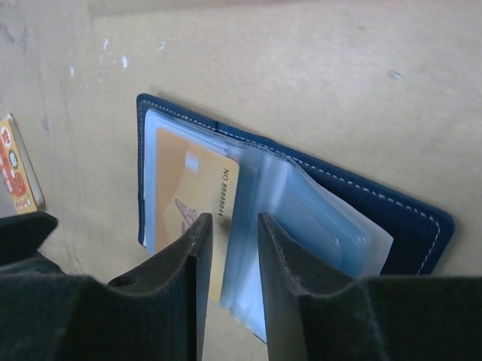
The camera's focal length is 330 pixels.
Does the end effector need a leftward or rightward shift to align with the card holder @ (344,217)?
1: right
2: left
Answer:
1: right
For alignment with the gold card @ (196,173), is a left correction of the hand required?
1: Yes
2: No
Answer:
1: Yes
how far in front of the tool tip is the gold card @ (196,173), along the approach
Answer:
2.3 cm
